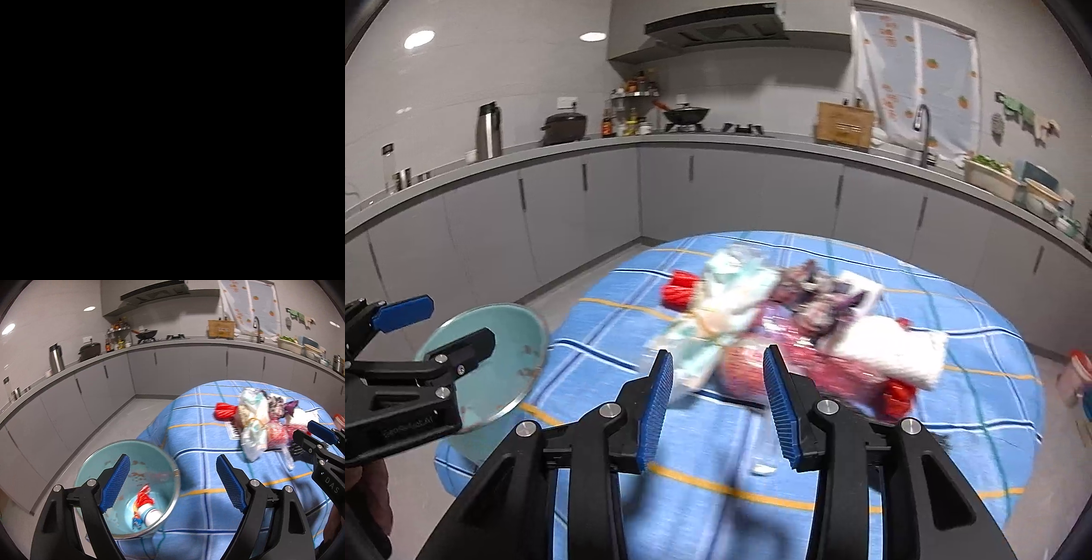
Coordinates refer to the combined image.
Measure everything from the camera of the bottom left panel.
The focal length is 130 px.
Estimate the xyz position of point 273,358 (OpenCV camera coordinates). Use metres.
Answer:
(1.083, -0.680, 1.008)

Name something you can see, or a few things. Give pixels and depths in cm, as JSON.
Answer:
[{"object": "red crinkled wrapper", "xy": [143, 498], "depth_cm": 35.8}, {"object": "teal bowl", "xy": [129, 487], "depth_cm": 35.9}, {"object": "blue checked cloth", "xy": [194, 495], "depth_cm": 16.7}]

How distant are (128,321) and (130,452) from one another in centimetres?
236.6

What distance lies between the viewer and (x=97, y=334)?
148.2 centimetres

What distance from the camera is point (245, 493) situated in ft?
0.207

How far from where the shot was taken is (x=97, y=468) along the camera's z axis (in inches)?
10.81

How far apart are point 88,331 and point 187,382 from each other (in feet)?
5.425

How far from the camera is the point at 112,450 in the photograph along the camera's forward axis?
0.298m

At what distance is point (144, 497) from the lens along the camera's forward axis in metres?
0.360

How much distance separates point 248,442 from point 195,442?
0.097 m

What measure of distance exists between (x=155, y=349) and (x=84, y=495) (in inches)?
63.93

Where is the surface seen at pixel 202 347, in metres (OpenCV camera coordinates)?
(0.321, -0.792, 1.233)

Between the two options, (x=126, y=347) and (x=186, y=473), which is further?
(x=126, y=347)

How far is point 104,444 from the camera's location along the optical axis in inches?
46.10

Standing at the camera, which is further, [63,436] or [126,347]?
[126,347]

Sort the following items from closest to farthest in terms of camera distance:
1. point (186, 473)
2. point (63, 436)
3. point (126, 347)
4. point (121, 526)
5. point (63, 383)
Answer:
point (186, 473) < point (121, 526) < point (63, 383) < point (63, 436) < point (126, 347)

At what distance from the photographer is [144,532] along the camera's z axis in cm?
13.5

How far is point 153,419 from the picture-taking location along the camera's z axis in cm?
147.0
